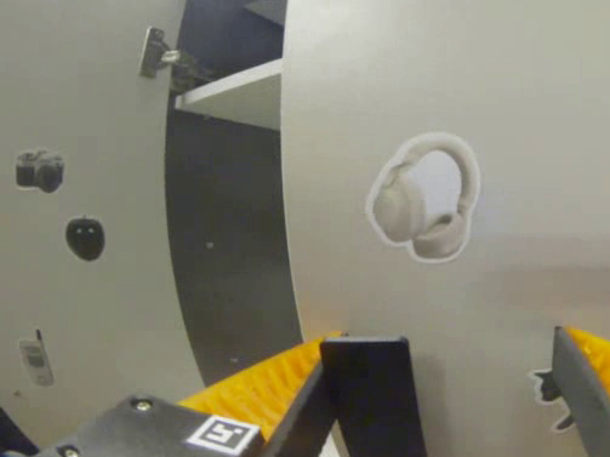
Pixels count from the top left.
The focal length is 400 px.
The black handle at pixel (x=383, y=432) or the surface at (x=130, y=180), farther from camera? -> the surface at (x=130, y=180)
dist the black handle at pixel (x=383, y=432) to the surface at (x=130, y=180)? -> 30.0 cm
Find the distance between the surface at (x=157, y=238) and the camera. -> 35.3 cm
Can you measure the surface at (x=233, y=68) to the surface at (x=226, y=211)? -> 18.8 cm
How far off is the surface at (x=226, y=211) from whoever took this picture? -> 43.4 cm
Find the depth of the surface at (x=207, y=78). -> 39.7 cm
Looking at this photo, what's the depth of the surface at (x=233, y=68)? -> 42.5 cm
What's the depth to the surface at (x=246, y=278)? -> 45.3 cm
